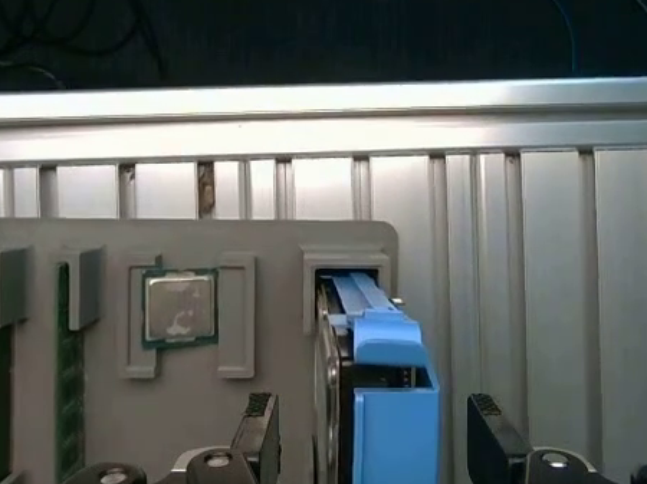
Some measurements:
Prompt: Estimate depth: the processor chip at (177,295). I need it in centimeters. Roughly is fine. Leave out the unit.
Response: 27

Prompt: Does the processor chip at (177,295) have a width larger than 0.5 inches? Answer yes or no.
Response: Yes.

